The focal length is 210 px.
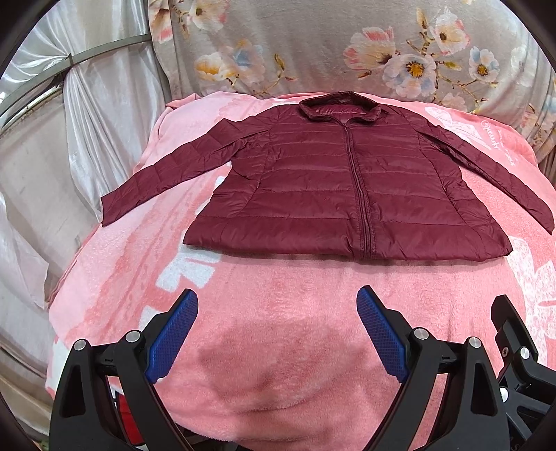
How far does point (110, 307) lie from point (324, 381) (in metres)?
0.337

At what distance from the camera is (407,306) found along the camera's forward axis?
209mm

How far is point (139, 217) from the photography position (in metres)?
0.393

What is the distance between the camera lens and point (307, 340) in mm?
207

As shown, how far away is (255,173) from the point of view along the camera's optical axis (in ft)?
1.305

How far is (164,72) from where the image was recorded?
0.535 meters

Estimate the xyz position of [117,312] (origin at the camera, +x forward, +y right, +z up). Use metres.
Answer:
(0.254, -0.257, -0.126)

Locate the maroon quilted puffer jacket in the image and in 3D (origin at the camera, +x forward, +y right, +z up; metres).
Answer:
(347, 187), at (0.318, 0.106, 0.071)

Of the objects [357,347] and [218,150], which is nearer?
[357,347]

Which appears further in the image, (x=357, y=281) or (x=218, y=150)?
(x=218, y=150)

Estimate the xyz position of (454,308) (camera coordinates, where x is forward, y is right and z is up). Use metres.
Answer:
(0.188, 0.216, -0.094)

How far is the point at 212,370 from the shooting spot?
0.195m

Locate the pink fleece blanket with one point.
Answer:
(278, 298)

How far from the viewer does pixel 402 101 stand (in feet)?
1.919

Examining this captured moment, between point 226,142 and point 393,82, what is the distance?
60.5 centimetres

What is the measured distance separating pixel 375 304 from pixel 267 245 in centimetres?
18.4

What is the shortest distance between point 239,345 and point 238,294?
2.58 inches

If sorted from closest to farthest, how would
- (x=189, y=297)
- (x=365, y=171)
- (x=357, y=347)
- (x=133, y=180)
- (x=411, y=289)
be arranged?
1. (x=189, y=297)
2. (x=357, y=347)
3. (x=411, y=289)
4. (x=365, y=171)
5. (x=133, y=180)

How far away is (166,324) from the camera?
0.076 m
